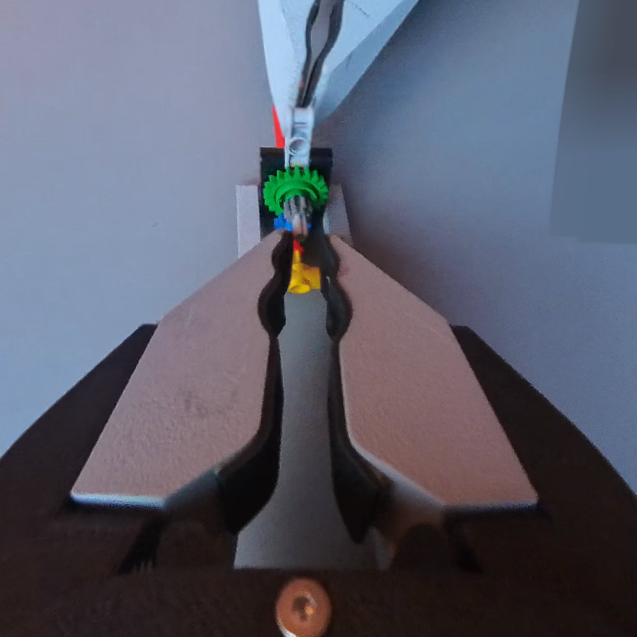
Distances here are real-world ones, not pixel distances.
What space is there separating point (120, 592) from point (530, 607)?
1.74 inches

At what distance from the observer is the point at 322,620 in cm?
5.3

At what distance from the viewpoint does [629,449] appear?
0.171 metres

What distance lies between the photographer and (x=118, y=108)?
0.185 metres

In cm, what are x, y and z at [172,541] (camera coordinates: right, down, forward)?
(-1.8, 2.7, 6.1)

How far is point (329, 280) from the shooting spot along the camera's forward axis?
0.122 metres

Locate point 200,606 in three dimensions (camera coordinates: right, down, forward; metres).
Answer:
(-0.013, 0.030, 0.052)

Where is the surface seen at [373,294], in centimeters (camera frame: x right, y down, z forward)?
(1.2, -0.6, 10.4)

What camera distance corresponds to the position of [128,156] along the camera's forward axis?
0.180 metres

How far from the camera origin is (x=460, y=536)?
0.209 feet

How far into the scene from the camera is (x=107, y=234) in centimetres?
17.1

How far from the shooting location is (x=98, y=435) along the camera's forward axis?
74mm

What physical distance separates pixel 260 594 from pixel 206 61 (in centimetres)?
20.6

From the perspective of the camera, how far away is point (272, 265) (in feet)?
0.373
